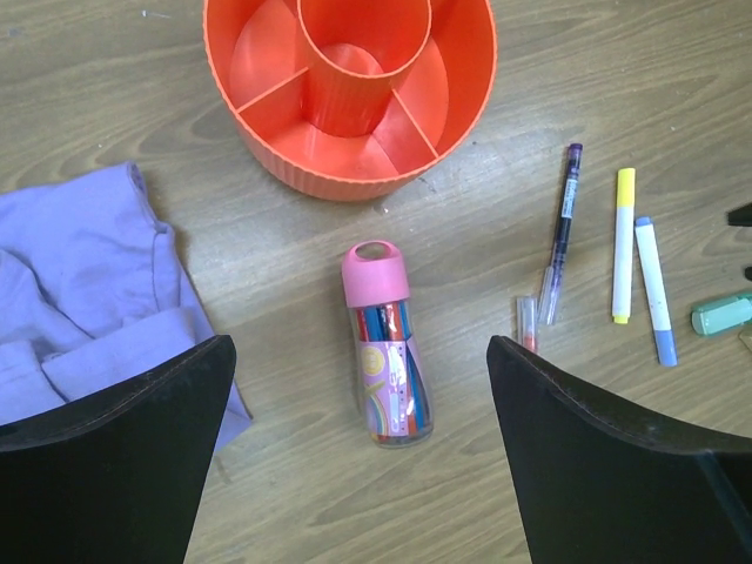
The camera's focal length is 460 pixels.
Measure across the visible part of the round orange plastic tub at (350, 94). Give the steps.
Real size ≈ 15.6 cm
Opposite edges: (225, 100), (487, 100)
Size in the image = 487 - 225 = 262 px
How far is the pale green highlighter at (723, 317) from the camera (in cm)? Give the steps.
Real size ≈ 2.5 cm
Opposite edges: (719, 300), (727, 329)
Size in the image = sqrt((727 - 719)^2 + (329 - 300)^2) = 30 px
Depth = focal length * real size / size in the image = 460 * 2.5 / 30 = 38.3 cm
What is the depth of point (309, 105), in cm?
26.5
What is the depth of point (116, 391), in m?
0.10
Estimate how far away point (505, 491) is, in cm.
35.6
